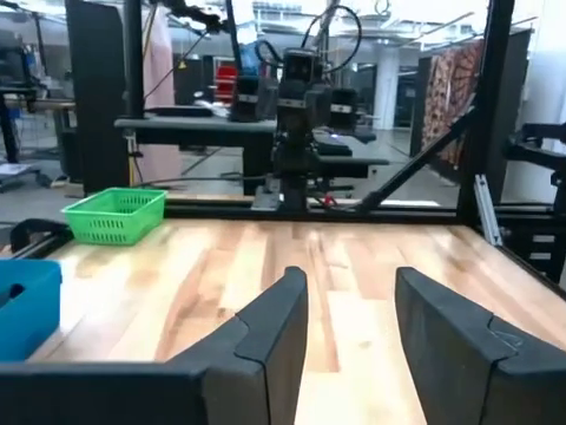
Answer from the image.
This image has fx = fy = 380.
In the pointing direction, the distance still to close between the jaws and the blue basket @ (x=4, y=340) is 16.1 cm.
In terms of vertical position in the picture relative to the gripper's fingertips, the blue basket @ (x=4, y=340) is further down.
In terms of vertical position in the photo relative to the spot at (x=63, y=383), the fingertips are further up.
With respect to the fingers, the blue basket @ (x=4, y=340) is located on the left.
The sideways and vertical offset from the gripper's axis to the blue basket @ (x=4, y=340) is 27.1 cm to the left and 14.8 cm down.
